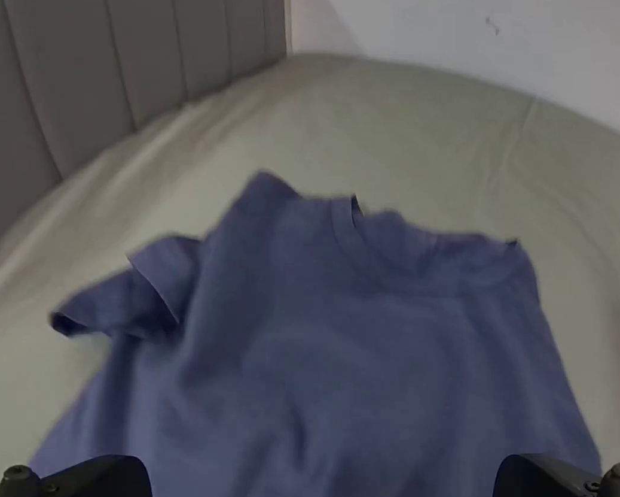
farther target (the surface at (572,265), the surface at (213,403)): the surface at (572,265)
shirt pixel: (309,365)
